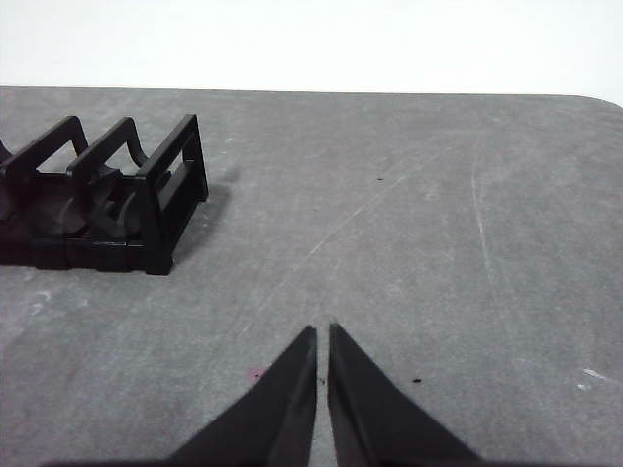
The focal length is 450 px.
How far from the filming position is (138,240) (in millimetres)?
321

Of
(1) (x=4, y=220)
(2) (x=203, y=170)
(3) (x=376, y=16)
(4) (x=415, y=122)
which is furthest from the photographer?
(3) (x=376, y=16)

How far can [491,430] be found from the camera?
224 millimetres

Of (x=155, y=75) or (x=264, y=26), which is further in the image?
(x=155, y=75)

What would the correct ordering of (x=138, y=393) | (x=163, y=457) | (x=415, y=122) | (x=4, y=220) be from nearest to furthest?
(x=163, y=457)
(x=138, y=393)
(x=4, y=220)
(x=415, y=122)

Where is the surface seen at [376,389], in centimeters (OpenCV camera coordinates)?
(1.3, 3.0, 8.5)

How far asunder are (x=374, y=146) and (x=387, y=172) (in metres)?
0.066

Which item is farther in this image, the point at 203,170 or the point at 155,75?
the point at 155,75

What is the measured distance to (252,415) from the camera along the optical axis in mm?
78

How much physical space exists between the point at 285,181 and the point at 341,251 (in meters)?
0.126

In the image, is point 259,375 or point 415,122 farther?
point 415,122

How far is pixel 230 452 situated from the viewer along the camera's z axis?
2.68 inches

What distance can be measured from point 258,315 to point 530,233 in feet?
0.779

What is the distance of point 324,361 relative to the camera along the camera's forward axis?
0.844 feet

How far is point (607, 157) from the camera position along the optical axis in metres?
0.499

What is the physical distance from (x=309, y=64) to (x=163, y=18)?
0.704 feet

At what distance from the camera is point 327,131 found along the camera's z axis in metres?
0.555

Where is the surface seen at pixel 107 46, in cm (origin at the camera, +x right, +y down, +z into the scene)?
(-29.9, -27.4, 66.5)

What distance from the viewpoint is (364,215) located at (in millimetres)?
392

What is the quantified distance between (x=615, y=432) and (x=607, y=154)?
0.386 metres

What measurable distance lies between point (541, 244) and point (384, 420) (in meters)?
0.331

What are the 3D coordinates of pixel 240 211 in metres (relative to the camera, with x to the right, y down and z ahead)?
(-0.063, -0.020, 0.397)

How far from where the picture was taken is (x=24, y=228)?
1.059 ft
